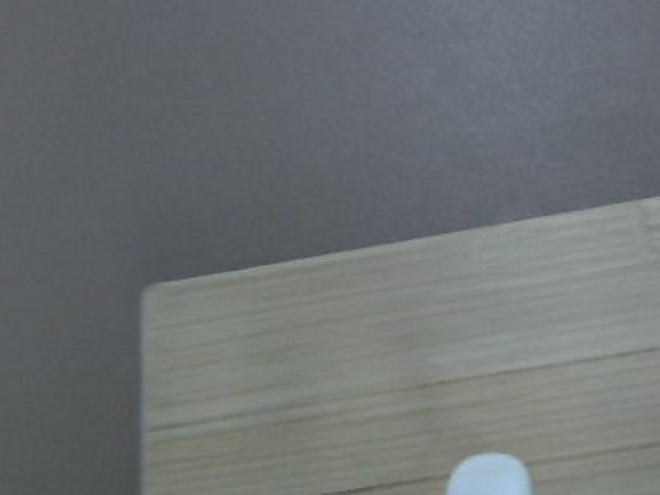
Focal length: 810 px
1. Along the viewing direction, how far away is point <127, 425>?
about 23 centimetres
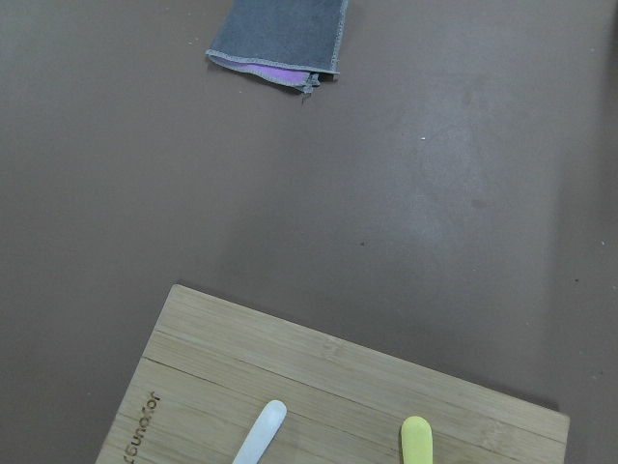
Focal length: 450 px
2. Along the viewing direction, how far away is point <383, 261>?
about 39 centimetres
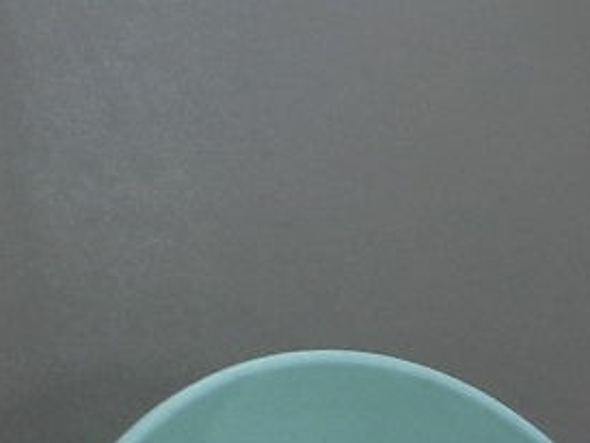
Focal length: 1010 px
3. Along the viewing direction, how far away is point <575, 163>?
about 36 centimetres
